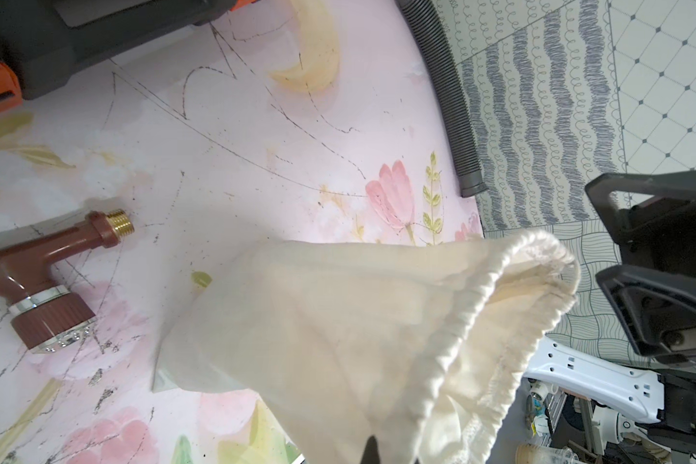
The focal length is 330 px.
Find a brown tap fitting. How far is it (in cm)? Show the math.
Pixel: (53, 317)
Opposite edges: (28, 241), (48, 352)
Span in the image = sqrt((48 - 28)**2 + (352 - 241)**2) = 113 px
Physical span ~ 7.2 cm
Distance from the camera = focal length * physical span / span in the image = 330 * 7.2 / 113 = 21.0 cm
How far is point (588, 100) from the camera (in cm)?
57.8
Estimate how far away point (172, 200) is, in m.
0.302
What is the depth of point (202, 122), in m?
0.323
